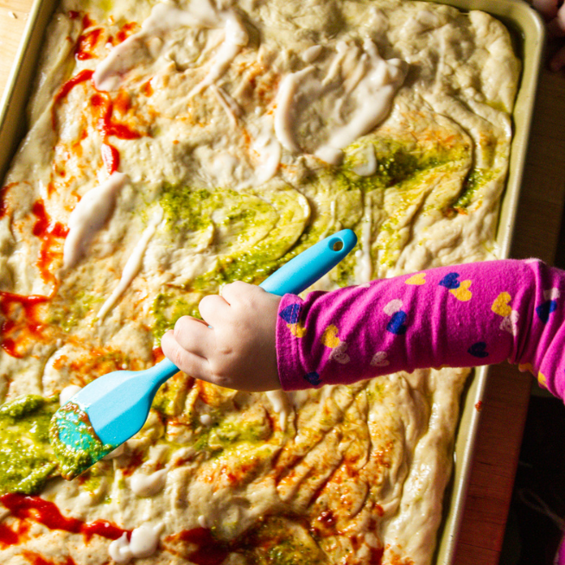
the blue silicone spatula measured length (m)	0.215
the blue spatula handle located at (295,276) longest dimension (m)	0.135
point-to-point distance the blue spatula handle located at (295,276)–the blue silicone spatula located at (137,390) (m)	0.116
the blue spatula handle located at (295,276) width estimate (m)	0.017
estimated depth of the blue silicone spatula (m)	0.522
